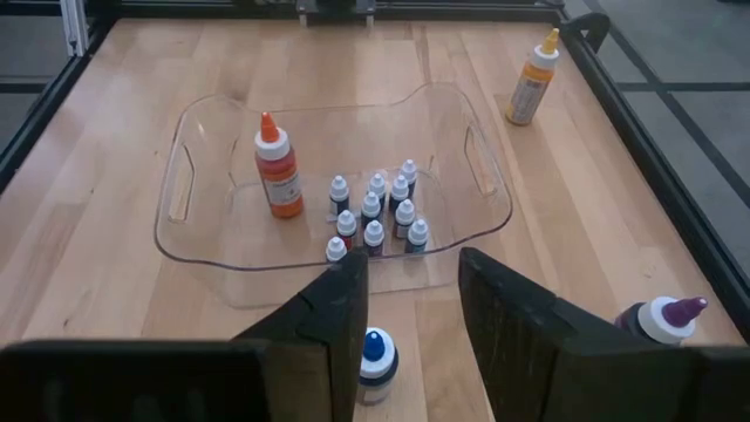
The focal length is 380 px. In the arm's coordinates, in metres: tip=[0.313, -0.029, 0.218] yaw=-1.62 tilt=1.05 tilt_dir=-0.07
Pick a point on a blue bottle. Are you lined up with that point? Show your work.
Blue bottle: at (374, 359)
Going straight down, the gripper lands: below the picture
Error right in the picture ≈ -0.005 m
Error up in the picture ≈ 0.023 m
Picture right, in the arm's axes = (cos(yaw), sin(yaw)) = (cos(-1.62), sin(-1.62)) = (-0.049, -0.999)
Picture up, in the arm's axes = (-sin(yaw), cos(yaw)) = (0.999, -0.049)
Move = error right × picture right + error up × picture up = -0.005 × (-0.049, -0.999) + 0.023 × (0.999, -0.049) = (0.023, 0.004) m
Target = tip + move = (0.313, -0.029) + (0.023, 0.004) = (0.336, -0.025) m
Length of the move = √(0.023² + 0.004²) = 0.023 m
Lined up (within 0.02 m)? 0.023 ≥ 0.02, so no
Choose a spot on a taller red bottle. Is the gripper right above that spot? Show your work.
Taller red bottle: at (278, 170)
Going straight down, the gripper lands: below the picture
Error right in the picture ≈ -0.090 m
Error up in the picture ≈ 0.185 m
Picture right, in the arm's axes = (cos(yaw), sin(yaw)) = (cos(-1.62), sin(-1.62)) = (-0.049, -0.999)
Picture up, in the arm's axes = (-sin(yaw), cos(yaw)) = (0.999, -0.049)
Move = error right × picture right + error up × picture up = -0.090 × (-0.049, -0.999) + 0.185 × (0.999, -0.049) = (0.189, 0.081) m
Target = tip + move = (0.313, -0.029) + (0.189, 0.081) = (0.502, 0.052) m
Length of the move = √(0.189² + 0.081²) = 0.206 m
Lined up (within 0.02 m)? 0.206 ≥ 0.02, so no
